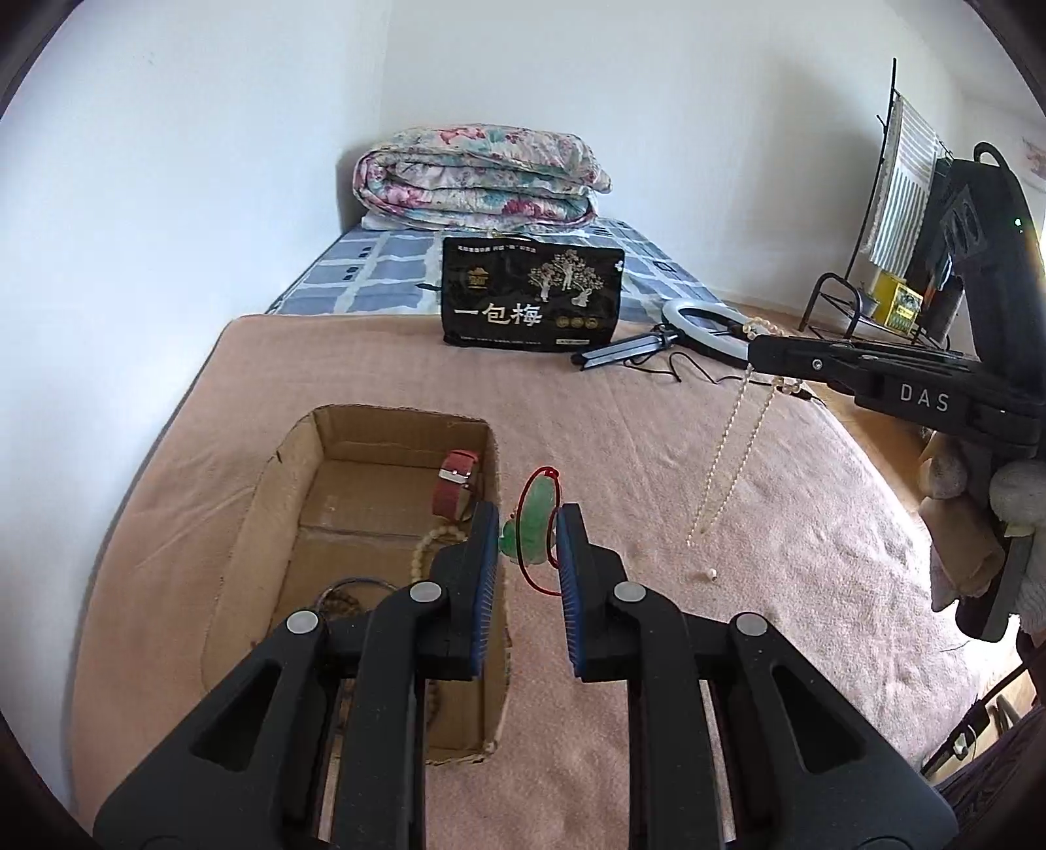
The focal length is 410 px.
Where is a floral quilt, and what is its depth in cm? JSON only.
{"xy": [474, 175], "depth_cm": 99.5}
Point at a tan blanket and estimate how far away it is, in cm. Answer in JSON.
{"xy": [815, 547], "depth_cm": 33.3}
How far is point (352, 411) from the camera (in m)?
0.33
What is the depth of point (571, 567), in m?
0.09
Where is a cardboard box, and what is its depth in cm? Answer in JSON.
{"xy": [343, 497], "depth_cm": 31.8}
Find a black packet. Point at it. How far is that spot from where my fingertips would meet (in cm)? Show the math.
Where the fingertips would meet: at (523, 517), depth: about 13.1 cm
Black packet: at (510, 290), depth: about 50.6 cm
Forward = object depth - fingertip depth = 50.6 - 13.1 = 37.5 cm
Right of the fingertips: about -1.8 cm
Down from the fingertips: about -19.2 cm
Total distance = sqrt(forward^2 + right^2 + down^2) = sqrt(37.5^2 + (-1.8)^2 + (-19.2)^2) = 42.2 cm
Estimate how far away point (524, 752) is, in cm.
18.8
